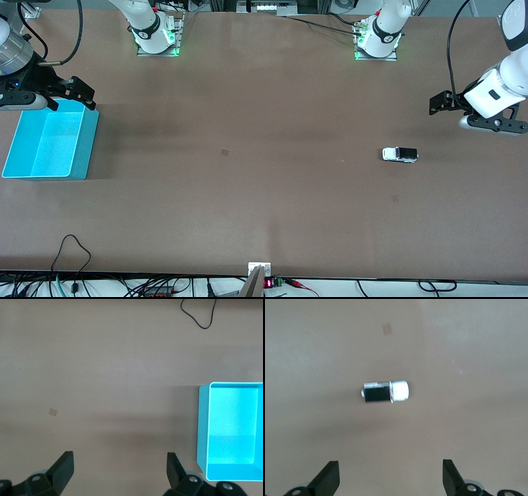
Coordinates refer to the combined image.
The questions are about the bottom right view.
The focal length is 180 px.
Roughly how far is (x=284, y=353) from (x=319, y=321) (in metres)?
0.138

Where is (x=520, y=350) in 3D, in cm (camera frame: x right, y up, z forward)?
(35.7, 13.5, 49.1)

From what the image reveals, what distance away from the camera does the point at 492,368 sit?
19.87 inches

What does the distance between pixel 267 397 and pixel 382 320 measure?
1.359ft

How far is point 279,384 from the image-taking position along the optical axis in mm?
531

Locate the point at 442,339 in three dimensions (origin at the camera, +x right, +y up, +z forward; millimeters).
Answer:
(130, 164, 490)

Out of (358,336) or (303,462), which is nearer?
(358,336)

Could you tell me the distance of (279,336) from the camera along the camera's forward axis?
50.0cm

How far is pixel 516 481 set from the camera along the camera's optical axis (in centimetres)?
58.8

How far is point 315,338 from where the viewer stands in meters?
0.499

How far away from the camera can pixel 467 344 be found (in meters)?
0.491

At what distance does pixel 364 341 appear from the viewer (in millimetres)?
498

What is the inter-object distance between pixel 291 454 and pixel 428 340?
56.0cm

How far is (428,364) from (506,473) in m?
0.462

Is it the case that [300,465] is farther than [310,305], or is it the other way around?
[300,465]

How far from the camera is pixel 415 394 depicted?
52.9 cm
